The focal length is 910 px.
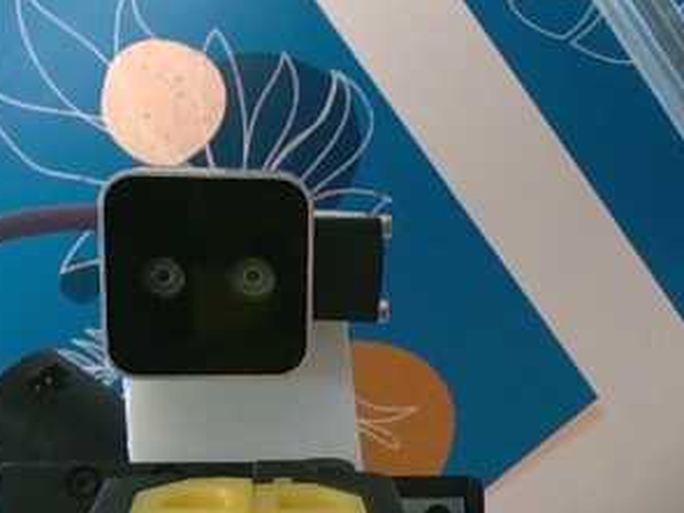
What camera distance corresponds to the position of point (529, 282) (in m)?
0.807

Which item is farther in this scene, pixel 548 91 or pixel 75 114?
pixel 548 91

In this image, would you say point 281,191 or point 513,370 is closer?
point 281,191

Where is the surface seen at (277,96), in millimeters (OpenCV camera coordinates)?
(-54, -134, 786)

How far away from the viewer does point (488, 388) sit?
0.797m

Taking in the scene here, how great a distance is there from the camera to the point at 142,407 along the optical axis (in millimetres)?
192

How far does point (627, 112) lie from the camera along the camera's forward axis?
2.702 feet

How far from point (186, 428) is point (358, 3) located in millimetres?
657

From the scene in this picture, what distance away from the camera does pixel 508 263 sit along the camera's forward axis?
0.805 meters

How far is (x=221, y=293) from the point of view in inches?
7.37

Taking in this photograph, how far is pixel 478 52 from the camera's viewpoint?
0.809 metres

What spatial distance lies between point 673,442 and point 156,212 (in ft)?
2.445

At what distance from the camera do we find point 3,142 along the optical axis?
0.755 meters

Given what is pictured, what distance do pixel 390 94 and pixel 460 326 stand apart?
8.25 inches

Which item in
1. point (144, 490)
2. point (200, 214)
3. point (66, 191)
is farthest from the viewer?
point (66, 191)

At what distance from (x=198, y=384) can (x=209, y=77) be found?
617mm

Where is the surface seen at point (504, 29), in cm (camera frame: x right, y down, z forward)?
(14.4, -19.9, 81.2)

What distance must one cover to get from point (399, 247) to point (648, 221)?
0.761 feet

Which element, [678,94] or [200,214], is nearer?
[200,214]

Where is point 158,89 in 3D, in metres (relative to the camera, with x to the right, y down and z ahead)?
(-0.150, -0.136, 0.773)

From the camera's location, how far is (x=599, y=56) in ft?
2.696

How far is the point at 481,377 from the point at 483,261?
102mm

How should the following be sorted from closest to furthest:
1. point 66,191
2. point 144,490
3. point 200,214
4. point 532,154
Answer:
point 144,490 < point 200,214 < point 66,191 < point 532,154
